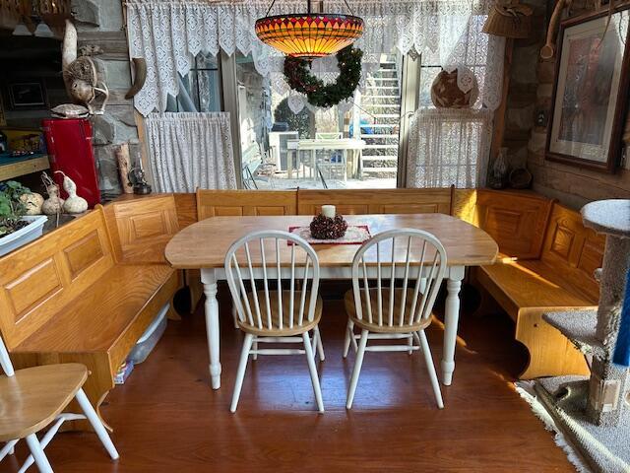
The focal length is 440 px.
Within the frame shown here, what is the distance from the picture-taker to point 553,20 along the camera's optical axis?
2.74 m

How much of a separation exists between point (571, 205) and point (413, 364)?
1438 mm

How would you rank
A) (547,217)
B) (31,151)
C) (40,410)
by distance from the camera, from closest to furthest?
(40,410) → (547,217) → (31,151)

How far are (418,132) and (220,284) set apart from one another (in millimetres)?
1927

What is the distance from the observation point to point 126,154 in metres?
3.21

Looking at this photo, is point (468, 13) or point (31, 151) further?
point (31, 151)

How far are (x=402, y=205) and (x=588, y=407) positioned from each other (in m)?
1.75

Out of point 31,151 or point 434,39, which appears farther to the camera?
point 31,151

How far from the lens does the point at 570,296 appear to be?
240 cm

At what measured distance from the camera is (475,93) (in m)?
3.19

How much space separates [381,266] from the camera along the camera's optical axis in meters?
2.08

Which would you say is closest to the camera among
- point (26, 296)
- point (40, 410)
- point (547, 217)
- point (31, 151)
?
point (40, 410)

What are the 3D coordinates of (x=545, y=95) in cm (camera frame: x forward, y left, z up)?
(306, -159, 97)

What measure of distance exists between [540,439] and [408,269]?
938 millimetres

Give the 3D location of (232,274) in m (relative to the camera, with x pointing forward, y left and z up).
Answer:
(2.10, 0.39, -0.18)

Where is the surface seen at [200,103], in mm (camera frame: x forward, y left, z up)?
(3334, 862, 995)

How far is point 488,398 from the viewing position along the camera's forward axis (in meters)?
2.20

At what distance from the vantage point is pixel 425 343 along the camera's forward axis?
214 centimetres

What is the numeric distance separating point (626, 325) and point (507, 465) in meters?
0.73

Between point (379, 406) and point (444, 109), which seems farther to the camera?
point (444, 109)

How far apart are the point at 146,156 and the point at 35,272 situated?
4.83 ft

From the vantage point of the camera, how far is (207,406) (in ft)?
7.10

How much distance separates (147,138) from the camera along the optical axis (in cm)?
328
